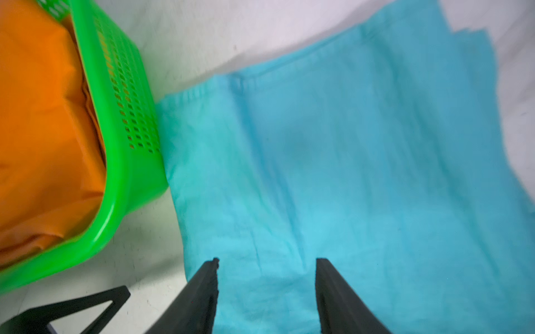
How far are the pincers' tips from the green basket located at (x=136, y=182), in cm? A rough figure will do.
The gap between the jaw tips and the green basket located at (x=136, y=182) is about 14 centimetres.
